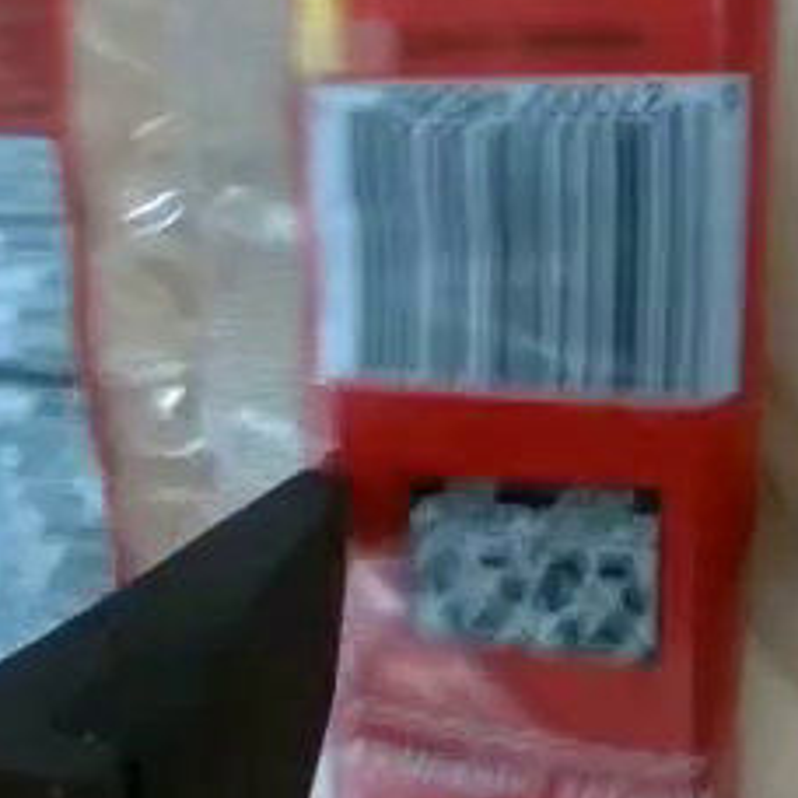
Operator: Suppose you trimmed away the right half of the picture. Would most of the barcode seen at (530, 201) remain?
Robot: No.
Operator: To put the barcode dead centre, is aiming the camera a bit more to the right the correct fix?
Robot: Yes.
